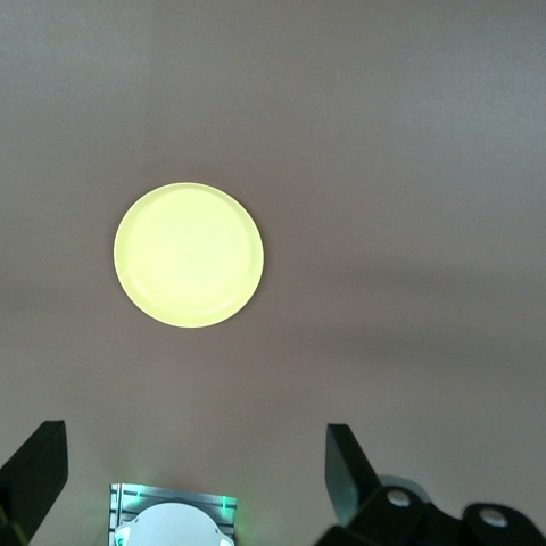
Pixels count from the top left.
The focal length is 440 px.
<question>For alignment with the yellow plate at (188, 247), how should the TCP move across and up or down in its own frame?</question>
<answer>1.5 inches left, 1.9 inches up</answer>
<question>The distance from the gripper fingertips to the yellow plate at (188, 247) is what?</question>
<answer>16.0 inches</answer>
